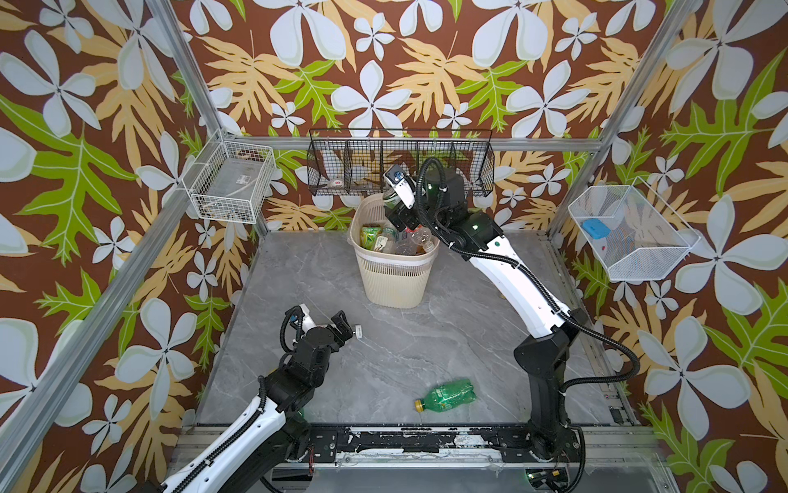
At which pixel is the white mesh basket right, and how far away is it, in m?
(633, 235), 0.834 m
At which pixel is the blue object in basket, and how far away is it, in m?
(594, 227), 0.874 m
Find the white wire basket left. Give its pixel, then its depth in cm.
(230, 180), 87.0 cm
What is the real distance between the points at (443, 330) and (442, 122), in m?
0.643
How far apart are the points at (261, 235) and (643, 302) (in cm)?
130.7
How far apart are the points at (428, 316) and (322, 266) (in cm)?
43.6
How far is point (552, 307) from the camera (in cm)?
49.7
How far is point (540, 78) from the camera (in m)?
0.808
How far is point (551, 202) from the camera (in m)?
1.146
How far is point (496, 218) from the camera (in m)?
1.211
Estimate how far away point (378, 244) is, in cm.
84.5
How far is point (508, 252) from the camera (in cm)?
52.7
